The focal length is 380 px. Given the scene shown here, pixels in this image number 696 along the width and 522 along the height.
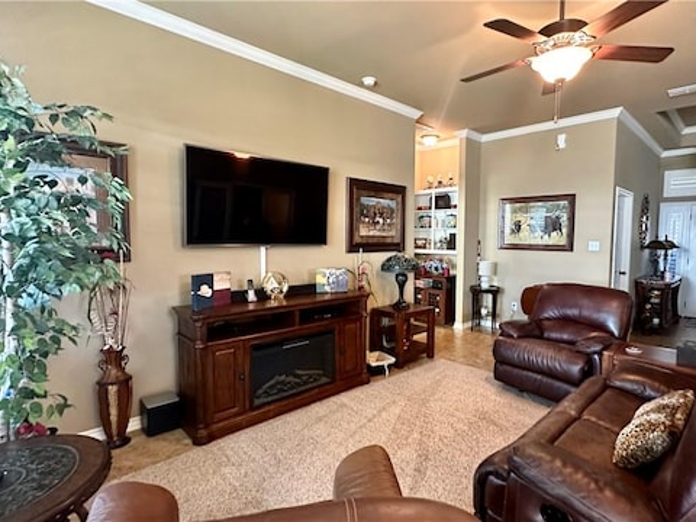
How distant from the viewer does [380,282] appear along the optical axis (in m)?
4.44

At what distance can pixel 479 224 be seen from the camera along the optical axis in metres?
5.84

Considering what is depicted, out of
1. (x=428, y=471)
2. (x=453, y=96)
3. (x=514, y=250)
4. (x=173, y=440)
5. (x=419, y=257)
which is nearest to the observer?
(x=428, y=471)

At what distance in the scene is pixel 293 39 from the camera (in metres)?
3.10

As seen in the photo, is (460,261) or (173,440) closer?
(173,440)

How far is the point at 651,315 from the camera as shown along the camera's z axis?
5206mm

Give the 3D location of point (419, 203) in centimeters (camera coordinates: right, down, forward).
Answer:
(127, -100, 652)

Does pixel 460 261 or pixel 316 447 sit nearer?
pixel 316 447

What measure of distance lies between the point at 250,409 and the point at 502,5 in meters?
3.38

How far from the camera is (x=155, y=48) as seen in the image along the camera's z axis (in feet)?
9.39

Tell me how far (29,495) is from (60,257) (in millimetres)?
852

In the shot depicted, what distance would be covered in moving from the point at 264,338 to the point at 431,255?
4.11m

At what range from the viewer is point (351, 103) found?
159 inches

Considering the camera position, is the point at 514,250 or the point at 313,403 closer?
the point at 313,403

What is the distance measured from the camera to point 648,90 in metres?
3.81

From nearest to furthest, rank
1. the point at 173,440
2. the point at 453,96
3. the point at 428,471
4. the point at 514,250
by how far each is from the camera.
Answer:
the point at 428,471 < the point at 173,440 < the point at 453,96 < the point at 514,250

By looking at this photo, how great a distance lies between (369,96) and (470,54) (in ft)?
4.00

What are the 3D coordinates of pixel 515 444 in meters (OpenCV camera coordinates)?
(0.68, 0.74, 1.49)

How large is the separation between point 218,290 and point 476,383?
8.10 ft

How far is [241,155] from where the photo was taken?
3196 mm

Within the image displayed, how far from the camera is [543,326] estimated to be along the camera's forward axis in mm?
3499

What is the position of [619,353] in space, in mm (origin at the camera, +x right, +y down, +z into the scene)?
(2070, 698, 2726)

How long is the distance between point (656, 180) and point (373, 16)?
632 cm
